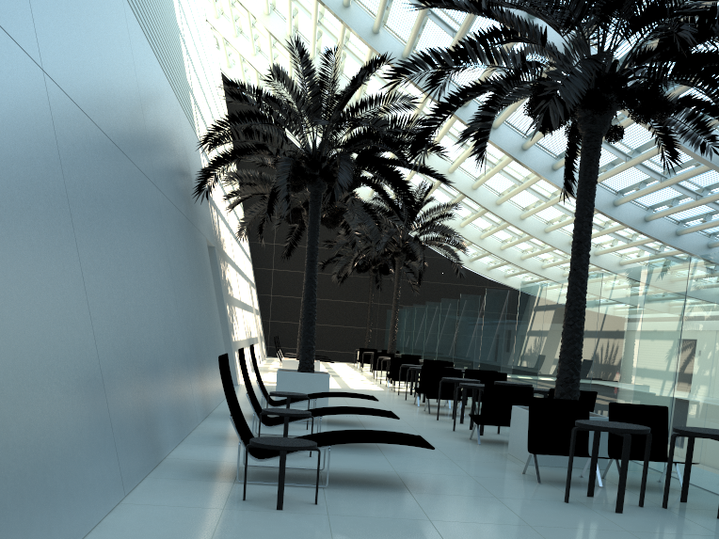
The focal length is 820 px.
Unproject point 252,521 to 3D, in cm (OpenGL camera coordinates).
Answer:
(-79, -184, -585)

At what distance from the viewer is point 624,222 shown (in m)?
22.6

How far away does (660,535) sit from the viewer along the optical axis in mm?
6346

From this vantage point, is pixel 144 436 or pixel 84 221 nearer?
pixel 84 221

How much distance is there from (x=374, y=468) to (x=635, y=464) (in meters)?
3.48

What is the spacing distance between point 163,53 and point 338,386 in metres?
9.78

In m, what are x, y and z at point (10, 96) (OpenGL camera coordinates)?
(-2.22, 1.07, -5.56)

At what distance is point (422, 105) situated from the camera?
24.6 metres

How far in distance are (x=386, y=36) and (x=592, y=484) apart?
54.5 ft

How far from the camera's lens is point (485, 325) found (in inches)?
727

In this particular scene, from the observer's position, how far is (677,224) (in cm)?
2284

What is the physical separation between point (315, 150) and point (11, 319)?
11641 mm

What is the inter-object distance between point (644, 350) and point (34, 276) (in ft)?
24.0

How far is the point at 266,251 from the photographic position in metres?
40.6

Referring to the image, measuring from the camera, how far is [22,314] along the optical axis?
190 inches

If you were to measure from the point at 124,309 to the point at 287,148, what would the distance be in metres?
14.6

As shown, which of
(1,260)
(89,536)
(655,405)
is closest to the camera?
(1,260)

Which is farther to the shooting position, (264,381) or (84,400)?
(264,381)

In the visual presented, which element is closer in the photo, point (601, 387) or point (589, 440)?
point (589, 440)

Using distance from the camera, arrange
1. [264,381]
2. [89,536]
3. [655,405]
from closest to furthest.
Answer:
[89,536] < [655,405] < [264,381]

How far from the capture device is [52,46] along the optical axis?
7.02 meters

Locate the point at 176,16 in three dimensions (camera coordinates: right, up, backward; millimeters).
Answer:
(-4144, 5579, -20181)

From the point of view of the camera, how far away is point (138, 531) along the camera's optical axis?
5.32 meters
